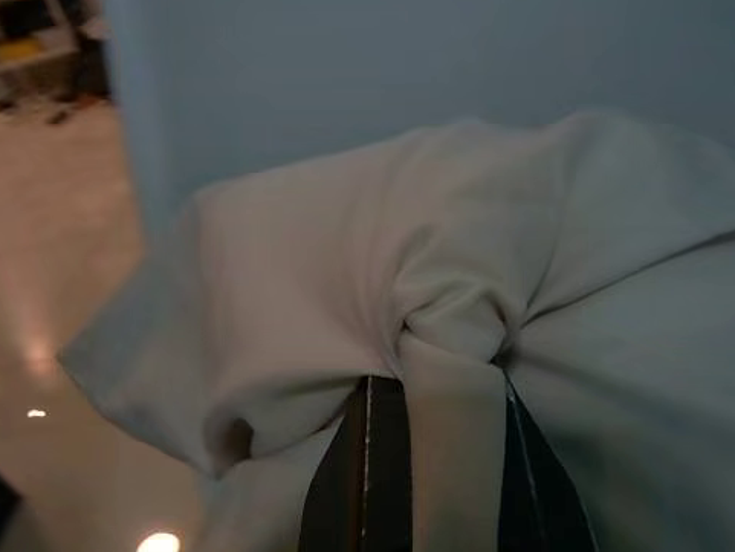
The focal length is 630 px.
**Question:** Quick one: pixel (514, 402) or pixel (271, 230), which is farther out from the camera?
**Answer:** Looking at pixel (271, 230) and pixel (514, 402), the one further back is pixel (271, 230).

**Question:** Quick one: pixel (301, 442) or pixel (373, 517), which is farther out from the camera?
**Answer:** Looking at pixel (373, 517) and pixel (301, 442), the one further back is pixel (301, 442).

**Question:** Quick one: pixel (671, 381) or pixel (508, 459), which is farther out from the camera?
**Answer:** Looking at pixel (508, 459) and pixel (671, 381), the one further back is pixel (671, 381).

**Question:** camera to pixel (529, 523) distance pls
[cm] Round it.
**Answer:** From where the picture was taken, pixel (529, 523) is about 7 cm away.

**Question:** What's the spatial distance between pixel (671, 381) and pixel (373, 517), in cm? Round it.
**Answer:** Measured point to point, pixel (671, 381) and pixel (373, 517) are 6 cm apart.

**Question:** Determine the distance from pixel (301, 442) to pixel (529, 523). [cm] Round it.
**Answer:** Pixel (301, 442) and pixel (529, 523) sit about 5 cm from each other.

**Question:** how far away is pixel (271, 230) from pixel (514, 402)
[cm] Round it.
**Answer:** The real-world distance between pixel (514, 402) and pixel (271, 230) is approximately 7 cm.

